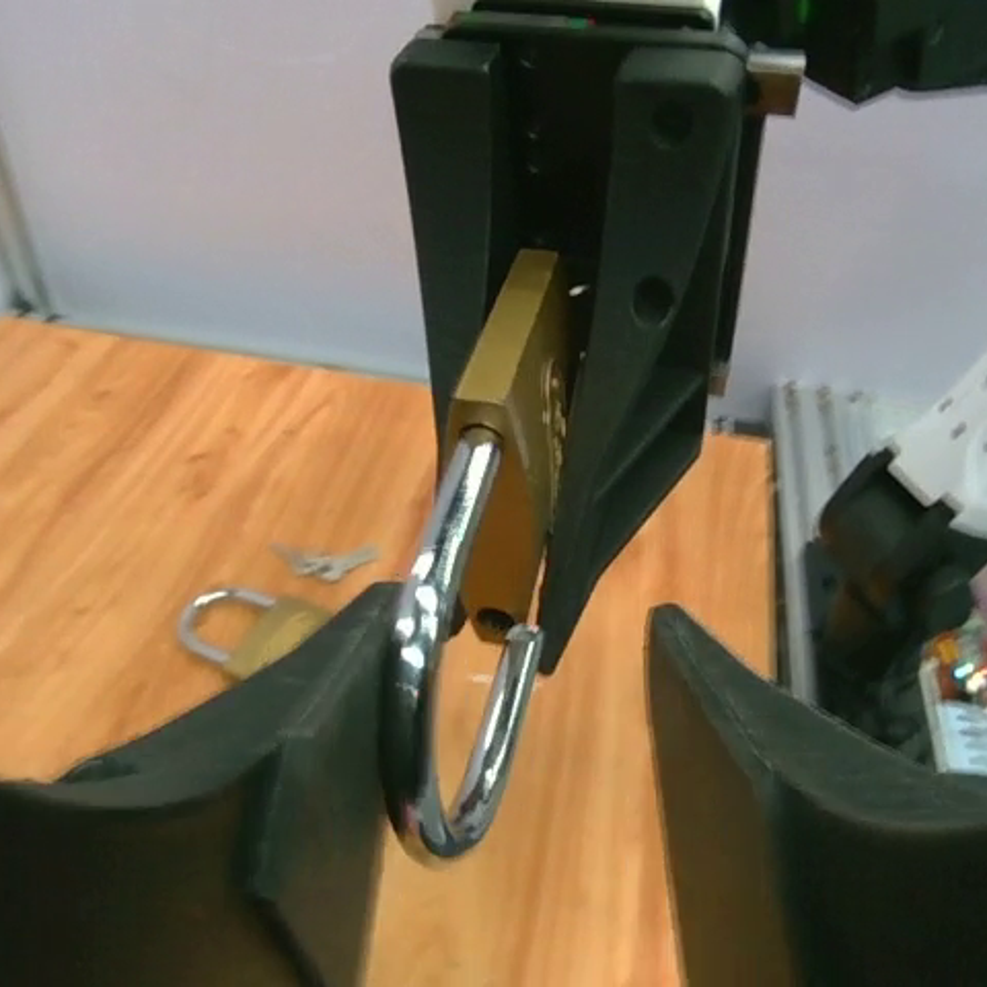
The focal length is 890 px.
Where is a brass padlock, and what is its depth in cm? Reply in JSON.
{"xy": [510, 395], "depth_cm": 15.4}
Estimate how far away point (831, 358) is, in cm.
79.4
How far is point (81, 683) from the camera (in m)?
0.527
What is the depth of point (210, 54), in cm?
70.0
